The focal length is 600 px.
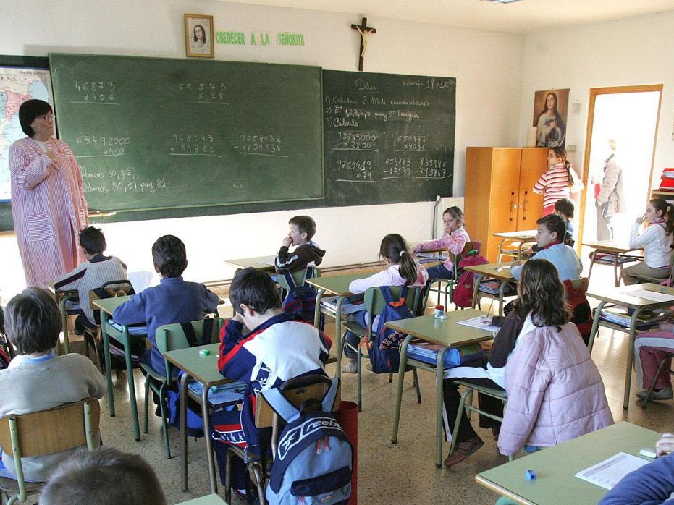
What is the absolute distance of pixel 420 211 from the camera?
8.22m

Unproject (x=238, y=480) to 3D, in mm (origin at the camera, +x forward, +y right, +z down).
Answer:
(2702, -443, 1029)

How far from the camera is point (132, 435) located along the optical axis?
3.46 m

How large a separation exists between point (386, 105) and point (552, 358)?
576 centimetres

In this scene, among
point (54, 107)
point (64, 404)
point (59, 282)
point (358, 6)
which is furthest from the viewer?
point (358, 6)

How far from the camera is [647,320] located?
402 centimetres

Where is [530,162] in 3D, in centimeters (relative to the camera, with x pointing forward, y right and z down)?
(843, 274, -128)

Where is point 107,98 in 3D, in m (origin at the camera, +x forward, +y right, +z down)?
(5.80, -2.21, -1.49)

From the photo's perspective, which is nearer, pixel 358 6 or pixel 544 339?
pixel 544 339

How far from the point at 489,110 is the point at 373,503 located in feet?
22.8

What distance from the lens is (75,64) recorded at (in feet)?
18.3

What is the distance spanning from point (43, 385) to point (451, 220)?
12.9 ft

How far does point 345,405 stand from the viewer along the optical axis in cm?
223

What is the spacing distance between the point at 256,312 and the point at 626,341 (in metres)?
4.11

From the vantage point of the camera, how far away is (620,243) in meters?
6.25

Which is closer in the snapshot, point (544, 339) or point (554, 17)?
point (544, 339)

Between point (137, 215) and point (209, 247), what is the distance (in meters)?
0.88

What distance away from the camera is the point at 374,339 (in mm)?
3590

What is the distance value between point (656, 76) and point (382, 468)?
250 inches

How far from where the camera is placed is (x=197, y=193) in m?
6.49

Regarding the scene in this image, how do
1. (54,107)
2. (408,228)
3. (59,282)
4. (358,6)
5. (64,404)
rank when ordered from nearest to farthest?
(64,404)
(59,282)
(54,107)
(358,6)
(408,228)

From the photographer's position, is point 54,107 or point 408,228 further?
point 408,228

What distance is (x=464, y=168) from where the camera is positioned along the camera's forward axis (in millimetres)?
8521
